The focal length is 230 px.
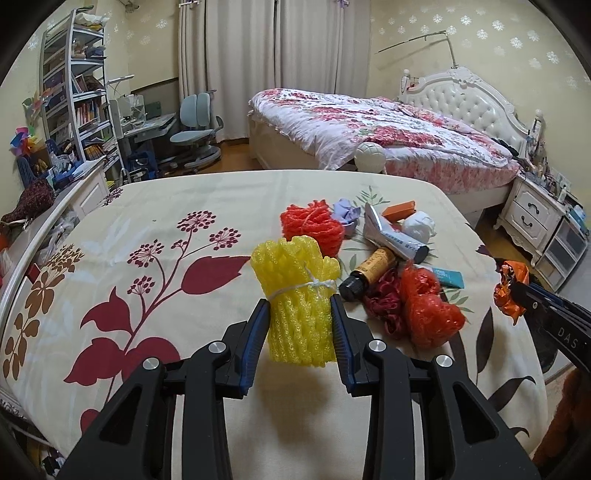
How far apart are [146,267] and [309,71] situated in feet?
9.939

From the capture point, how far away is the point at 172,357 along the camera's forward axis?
6.00 inches

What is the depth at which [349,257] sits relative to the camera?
0.798 ft

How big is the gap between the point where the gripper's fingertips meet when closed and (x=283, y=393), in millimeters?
71

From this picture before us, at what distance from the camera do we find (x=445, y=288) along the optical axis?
8.28 inches

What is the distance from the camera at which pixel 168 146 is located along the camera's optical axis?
2.169 m

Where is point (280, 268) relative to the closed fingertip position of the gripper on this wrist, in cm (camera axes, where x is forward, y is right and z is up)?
(-1.8, -0.8, 2.5)

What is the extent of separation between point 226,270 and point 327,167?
54.4 centimetres

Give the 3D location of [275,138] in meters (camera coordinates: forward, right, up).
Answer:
(1.180, -0.120, 0.625)

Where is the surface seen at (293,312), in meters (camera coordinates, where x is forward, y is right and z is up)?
(0.107, -0.002, -0.031)

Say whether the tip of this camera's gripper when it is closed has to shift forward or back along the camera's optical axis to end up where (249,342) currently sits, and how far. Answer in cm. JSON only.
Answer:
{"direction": "back", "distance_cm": 4.8}

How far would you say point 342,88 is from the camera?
249.5cm

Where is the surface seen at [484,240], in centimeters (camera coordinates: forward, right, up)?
(127.6, 141.8, 6.1)

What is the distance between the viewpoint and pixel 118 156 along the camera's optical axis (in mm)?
1303

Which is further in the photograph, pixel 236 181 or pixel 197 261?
pixel 236 181

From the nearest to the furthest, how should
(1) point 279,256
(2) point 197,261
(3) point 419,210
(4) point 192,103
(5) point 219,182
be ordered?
(1) point 279,256 < (2) point 197,261 < (3) point 419,210 < (5) point 219,182 < (4) point 192,103

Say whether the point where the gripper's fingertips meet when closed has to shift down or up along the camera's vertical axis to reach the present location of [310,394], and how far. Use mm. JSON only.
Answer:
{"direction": "down", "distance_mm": 71}

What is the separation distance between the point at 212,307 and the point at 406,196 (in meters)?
0.349

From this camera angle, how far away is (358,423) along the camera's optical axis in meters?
0.120

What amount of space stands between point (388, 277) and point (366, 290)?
0.082ft

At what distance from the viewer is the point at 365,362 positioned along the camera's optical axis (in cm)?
7.1

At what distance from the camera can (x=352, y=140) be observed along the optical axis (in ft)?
2.065

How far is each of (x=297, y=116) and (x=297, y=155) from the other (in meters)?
0.254

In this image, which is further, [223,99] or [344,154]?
[223,99]

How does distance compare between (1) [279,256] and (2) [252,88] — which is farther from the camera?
(2) [252,88]

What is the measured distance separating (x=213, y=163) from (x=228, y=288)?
2295mm

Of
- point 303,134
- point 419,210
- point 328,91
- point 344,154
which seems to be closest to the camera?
point 419,210
